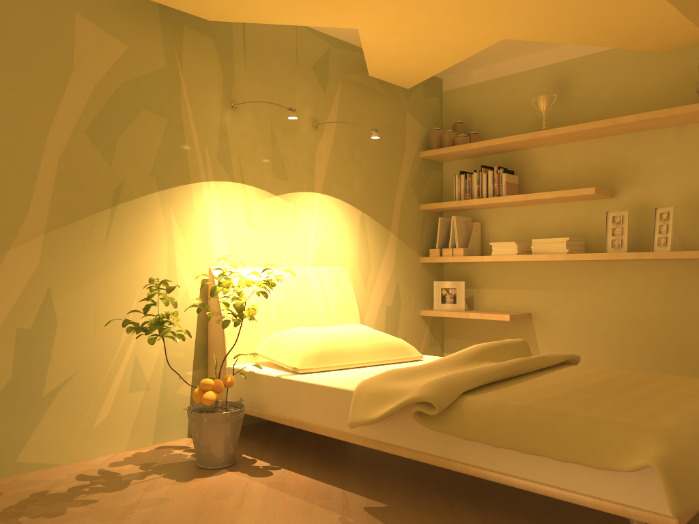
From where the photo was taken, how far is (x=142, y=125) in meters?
2.99

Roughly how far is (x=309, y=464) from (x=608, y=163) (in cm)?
269

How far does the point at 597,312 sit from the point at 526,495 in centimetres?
195

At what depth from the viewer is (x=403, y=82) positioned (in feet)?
13.5

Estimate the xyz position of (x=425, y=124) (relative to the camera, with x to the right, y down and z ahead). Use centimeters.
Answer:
(59, -106, 465)

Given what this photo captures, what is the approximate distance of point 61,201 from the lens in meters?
2.71

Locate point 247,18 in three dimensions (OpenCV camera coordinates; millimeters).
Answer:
(-518, -1239, 3074)

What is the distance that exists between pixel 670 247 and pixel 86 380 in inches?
124

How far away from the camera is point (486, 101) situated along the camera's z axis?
14.9 ft

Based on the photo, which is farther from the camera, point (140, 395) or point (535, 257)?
point (535, 257)

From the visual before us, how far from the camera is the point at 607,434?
171cm

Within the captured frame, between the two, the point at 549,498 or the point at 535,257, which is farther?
the point at 535,257

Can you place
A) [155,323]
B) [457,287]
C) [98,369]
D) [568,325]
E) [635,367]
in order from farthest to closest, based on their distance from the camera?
[457,287], [568,325], [635,367], [98,369], [155,323]

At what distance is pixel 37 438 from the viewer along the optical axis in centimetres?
263

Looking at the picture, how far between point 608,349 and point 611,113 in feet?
4.99

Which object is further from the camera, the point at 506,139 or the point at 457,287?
the point at 457,287

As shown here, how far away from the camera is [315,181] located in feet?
12.5

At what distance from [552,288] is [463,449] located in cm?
236

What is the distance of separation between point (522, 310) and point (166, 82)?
279cm

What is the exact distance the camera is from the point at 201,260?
3.22 meters

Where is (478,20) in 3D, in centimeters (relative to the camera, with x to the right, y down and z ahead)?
(66, -124, 311)

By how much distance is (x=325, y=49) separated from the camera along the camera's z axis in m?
3.90

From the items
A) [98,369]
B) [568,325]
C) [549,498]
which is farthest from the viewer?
[568,325]
